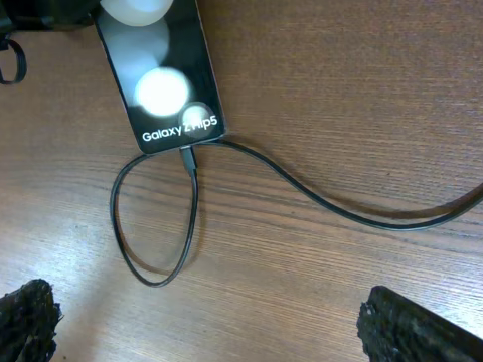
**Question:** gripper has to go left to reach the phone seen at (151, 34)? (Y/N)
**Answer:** Y

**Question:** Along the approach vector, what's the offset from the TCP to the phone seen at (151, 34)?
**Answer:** about 18.6cm

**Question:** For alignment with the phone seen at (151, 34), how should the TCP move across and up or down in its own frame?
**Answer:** left: 4.5cm, then up: 6.9cm

